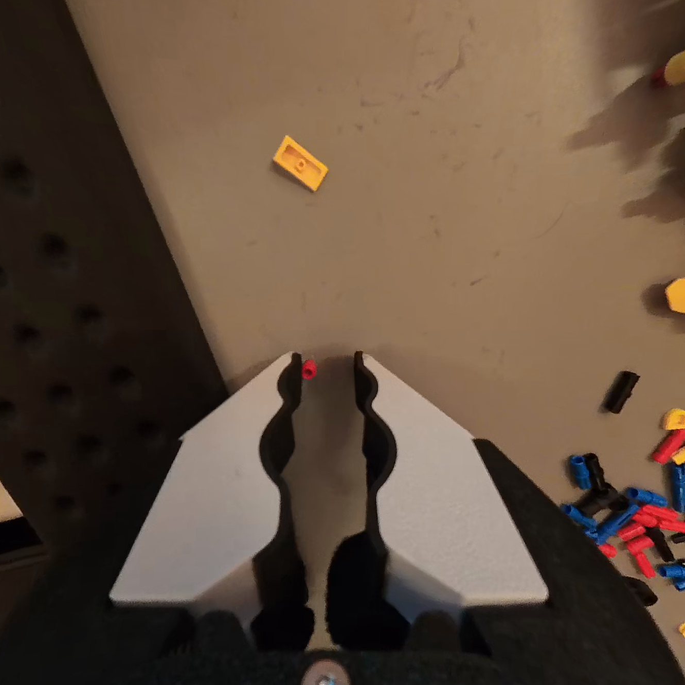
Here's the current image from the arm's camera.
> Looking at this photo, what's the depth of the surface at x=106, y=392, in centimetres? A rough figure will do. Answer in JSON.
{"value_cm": 14}
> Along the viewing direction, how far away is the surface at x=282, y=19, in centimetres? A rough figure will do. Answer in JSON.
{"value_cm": 14}
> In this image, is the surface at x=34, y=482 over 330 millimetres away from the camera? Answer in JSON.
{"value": false}
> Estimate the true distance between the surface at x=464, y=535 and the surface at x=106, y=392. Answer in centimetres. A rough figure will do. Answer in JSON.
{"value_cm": 13}
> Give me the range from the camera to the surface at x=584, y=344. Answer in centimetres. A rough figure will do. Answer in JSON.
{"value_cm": 16}
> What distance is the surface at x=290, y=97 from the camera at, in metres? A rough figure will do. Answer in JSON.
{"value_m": 0.14}
